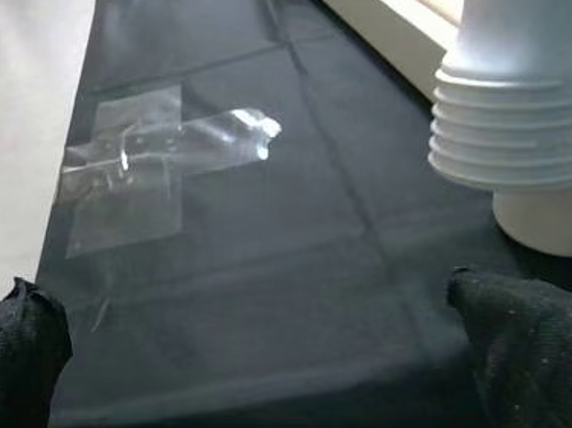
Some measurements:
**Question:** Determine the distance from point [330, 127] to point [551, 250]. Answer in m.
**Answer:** Approx. 0.136 m.

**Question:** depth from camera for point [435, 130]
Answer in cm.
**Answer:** Approx. 21.8 cm.

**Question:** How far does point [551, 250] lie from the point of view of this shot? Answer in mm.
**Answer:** Approx. 242 mm.

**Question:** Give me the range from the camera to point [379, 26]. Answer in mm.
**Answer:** Approx. 382 mm.

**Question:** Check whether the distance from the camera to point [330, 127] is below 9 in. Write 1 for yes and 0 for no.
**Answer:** 0

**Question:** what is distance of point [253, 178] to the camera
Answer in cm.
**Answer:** Approx. 31.2 cm.

